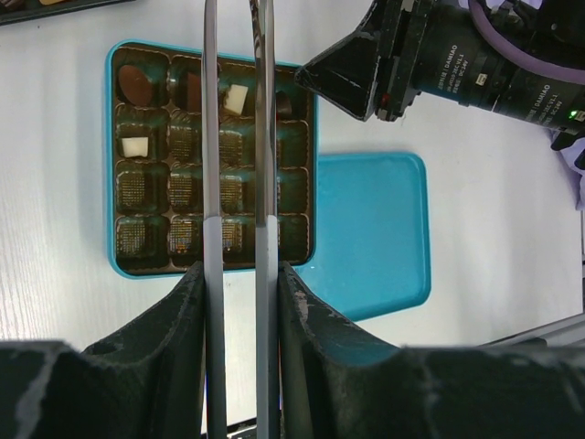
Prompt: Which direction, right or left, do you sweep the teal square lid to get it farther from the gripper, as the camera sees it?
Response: right

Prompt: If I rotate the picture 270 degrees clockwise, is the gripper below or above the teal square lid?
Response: below

